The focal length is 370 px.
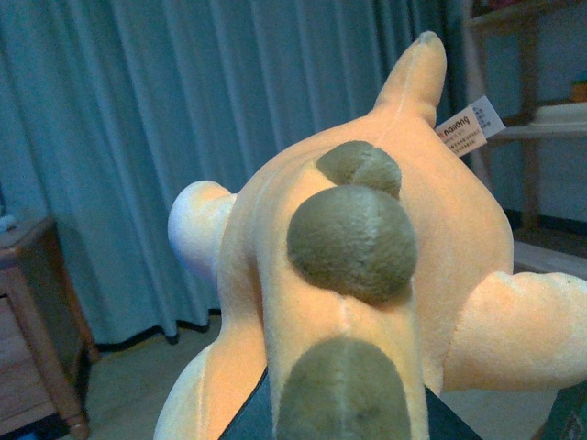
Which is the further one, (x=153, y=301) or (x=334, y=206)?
(x=153, y=301)

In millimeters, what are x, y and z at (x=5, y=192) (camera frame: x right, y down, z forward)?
(-827, -93, 1040)

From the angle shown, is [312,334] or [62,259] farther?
[62,259]

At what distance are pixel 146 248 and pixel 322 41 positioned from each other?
0.94m

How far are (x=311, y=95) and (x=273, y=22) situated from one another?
10.58 inches

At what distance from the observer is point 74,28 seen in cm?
102.9

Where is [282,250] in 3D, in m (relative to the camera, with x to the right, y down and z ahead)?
(-0.002, 0.005, 0.073)

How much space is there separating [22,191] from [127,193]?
0.28 metres

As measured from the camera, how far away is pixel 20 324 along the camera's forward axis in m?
0.84

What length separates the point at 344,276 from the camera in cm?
6.3

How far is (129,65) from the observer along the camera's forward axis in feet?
3.54

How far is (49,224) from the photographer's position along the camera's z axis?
3.355 feet

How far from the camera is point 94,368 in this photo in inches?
43.83

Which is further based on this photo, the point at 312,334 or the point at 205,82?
the point at 205,82

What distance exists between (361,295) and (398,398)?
0.02m

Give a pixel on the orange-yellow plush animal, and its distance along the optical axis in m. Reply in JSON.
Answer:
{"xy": [367, 276], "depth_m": 0.062}

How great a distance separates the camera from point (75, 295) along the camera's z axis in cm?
115.8

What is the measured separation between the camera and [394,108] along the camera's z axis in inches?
7.02
